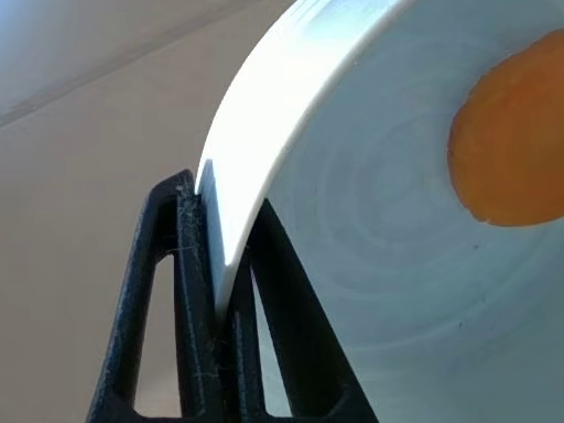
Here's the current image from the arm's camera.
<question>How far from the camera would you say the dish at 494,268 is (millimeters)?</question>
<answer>194 mm</answer>
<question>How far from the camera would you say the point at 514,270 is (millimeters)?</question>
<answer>196 mm</answer>
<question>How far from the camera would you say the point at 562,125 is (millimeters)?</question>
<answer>174 mm</answer>
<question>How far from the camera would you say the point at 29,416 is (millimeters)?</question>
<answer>305 mm</answer>
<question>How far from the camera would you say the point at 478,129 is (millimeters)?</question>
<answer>171 mm</answer>
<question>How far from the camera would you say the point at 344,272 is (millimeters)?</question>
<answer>177 mm</answer>
